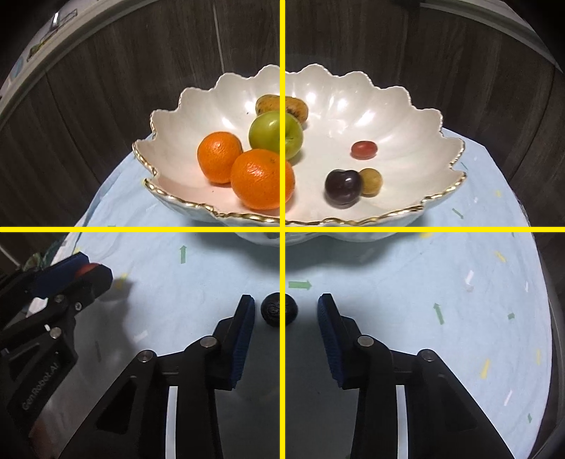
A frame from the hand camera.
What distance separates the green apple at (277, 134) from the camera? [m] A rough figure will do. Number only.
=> 0.16
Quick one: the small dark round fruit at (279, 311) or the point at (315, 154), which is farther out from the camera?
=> point at (315, 154)
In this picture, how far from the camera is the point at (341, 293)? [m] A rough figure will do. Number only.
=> 0.13
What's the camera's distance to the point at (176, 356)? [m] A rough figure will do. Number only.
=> 0.07
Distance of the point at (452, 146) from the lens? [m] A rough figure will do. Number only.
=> 0.13
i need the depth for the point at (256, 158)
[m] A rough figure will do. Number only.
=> 0.14
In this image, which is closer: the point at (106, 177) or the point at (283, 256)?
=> point at (283, 256)
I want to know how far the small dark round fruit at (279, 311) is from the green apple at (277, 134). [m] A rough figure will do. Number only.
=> 0.13
